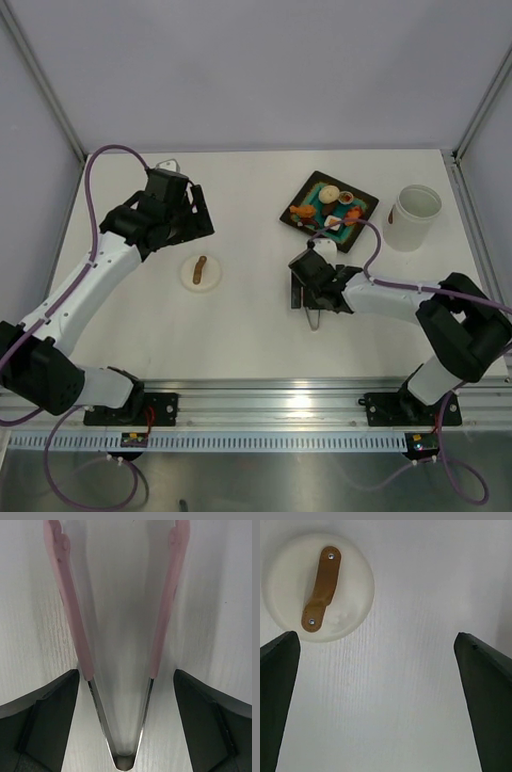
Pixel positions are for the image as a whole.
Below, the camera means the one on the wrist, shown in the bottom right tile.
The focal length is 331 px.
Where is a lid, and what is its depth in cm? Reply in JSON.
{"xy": [319, 588], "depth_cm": 29.1}
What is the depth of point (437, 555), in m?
0.359
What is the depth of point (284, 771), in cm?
34.8
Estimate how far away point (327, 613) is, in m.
0.314
